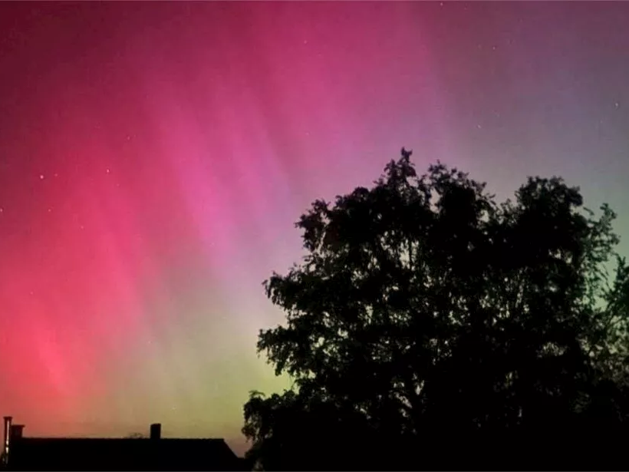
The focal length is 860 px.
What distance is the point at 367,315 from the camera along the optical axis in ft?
55.4

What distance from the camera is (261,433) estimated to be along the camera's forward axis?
16639 mm

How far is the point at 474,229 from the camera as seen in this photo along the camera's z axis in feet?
55.9

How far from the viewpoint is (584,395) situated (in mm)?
15969

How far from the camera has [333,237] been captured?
17.2 m

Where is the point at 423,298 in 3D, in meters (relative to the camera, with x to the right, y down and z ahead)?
(2.13, 1.22, 16.62)

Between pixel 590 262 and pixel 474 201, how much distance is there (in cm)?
272

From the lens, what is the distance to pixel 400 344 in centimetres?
1649

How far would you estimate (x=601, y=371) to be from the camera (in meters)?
16.5

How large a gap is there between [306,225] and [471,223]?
11.0ft

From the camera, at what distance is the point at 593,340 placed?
16619 mm

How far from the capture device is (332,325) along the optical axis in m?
17.0

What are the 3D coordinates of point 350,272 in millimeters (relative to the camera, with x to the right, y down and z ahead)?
(713, 720, 17129)

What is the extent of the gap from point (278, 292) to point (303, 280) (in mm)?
594

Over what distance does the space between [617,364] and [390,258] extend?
4999 mm

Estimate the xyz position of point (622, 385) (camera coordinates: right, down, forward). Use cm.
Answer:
(605, 294, 1657)

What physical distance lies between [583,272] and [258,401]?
7.04m

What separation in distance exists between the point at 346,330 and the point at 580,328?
4.59 m
